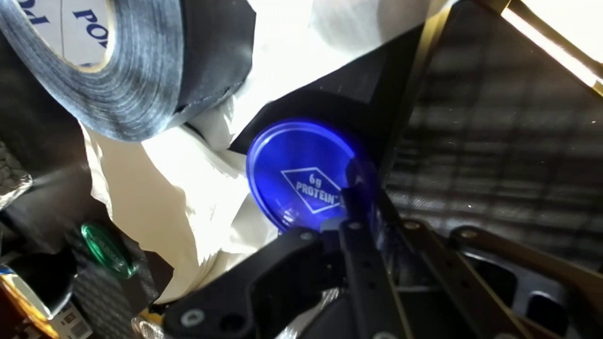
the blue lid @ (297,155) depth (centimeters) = 19
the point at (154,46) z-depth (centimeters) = 13
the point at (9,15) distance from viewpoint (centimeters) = 18
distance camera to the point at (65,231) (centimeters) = 51
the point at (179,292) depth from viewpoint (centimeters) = 28
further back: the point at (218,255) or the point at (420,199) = point at (218,255)
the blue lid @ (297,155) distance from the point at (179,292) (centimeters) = 17
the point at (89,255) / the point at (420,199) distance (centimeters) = 51
